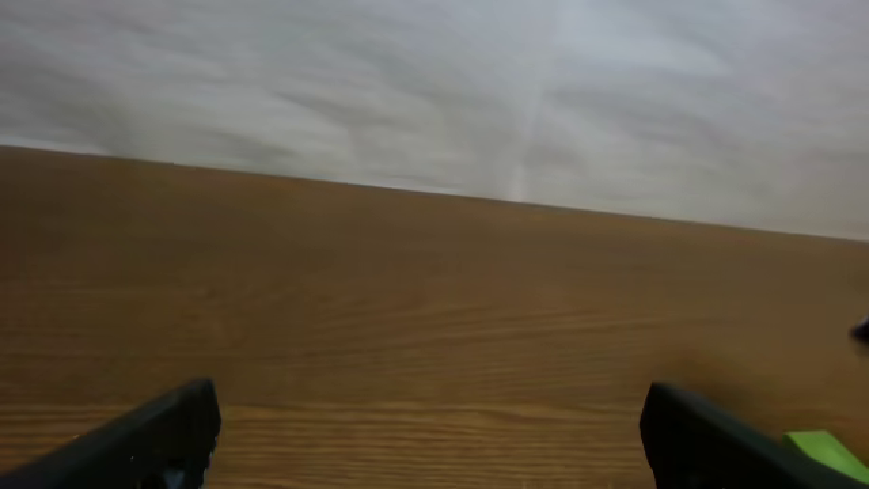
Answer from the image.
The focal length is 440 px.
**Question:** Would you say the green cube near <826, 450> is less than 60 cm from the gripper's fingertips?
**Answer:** yes

